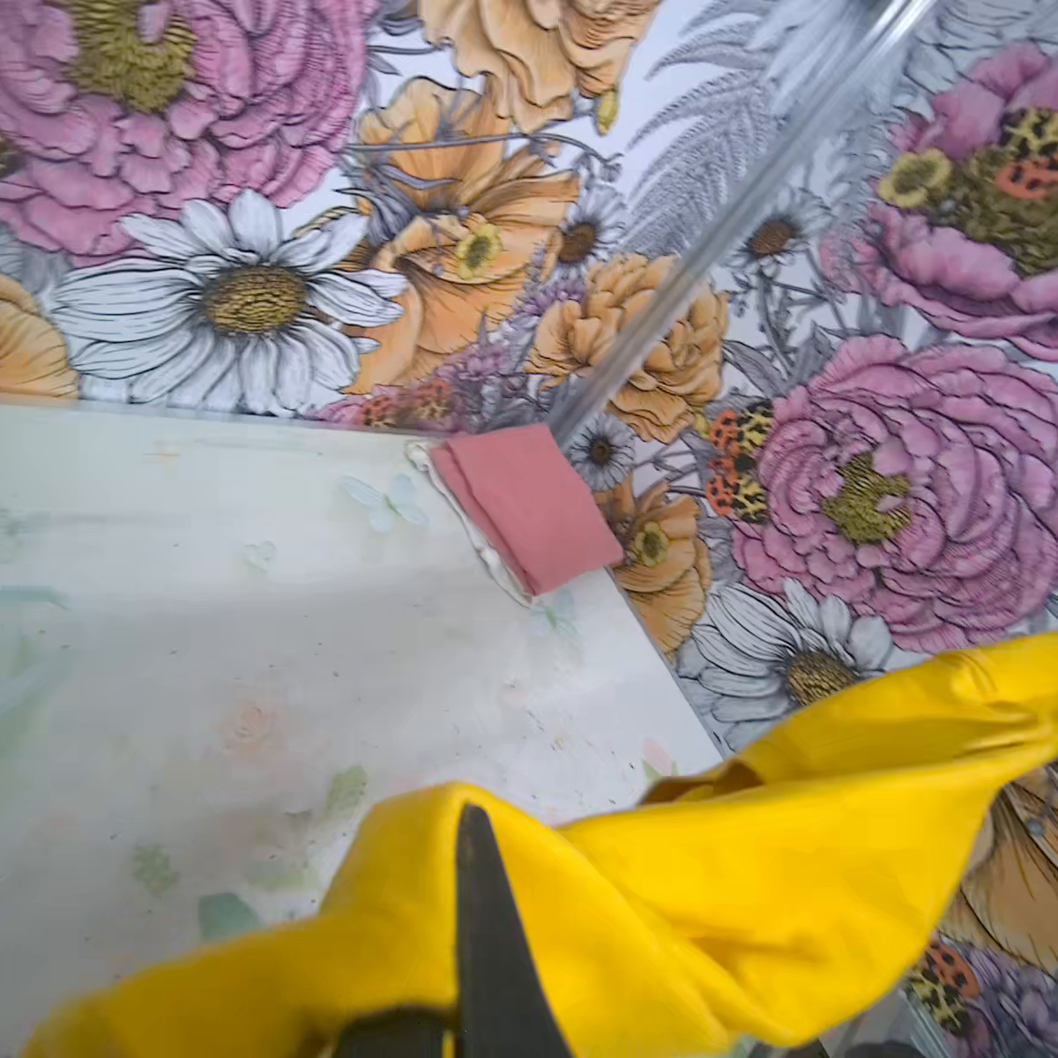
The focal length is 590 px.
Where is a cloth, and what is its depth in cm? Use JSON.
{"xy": [511, 479], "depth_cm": 80.5}
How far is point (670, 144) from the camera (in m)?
0.686
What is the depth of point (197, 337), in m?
0.610
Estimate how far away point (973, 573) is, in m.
0.636
